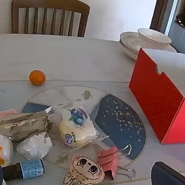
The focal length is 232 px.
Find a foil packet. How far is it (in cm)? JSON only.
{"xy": [21, 122], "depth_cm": 33.0}
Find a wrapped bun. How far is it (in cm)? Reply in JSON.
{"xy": [76, 128], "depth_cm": 36.6}
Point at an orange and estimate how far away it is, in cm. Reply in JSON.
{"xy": [37, 77], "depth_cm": 50.0}
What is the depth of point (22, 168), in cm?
30.5
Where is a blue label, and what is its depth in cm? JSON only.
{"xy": [26, 169], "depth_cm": 30.6}
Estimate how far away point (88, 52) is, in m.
0.700
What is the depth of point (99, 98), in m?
0.511
